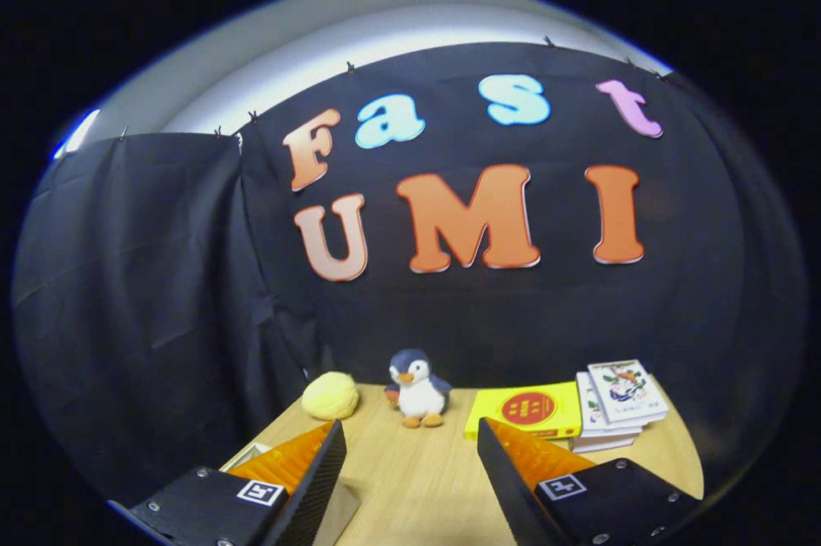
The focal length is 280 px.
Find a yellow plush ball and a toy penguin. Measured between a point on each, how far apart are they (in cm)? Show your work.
Yellow plush ball: pixel (330, 395), depth ~ 68.6 cm
Toy penguin: pixel (416, 389), depth ~ 64.4 cm
Difference across the image ~ 23.1 cm
Depth difference = 68.6 - 64.4 = 4.2 cm
Total distance = sqrt(difference across the image**2 + depth difference**2) = sqrt(23.1**2 + 4.2**2) = 23.5 cm
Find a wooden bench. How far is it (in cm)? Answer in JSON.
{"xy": [433, 493], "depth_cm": 41.6}
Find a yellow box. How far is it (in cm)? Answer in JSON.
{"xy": [526, 410], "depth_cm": 53.4}
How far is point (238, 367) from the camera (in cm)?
99.1
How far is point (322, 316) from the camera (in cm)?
104.9
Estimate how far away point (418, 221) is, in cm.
74.0
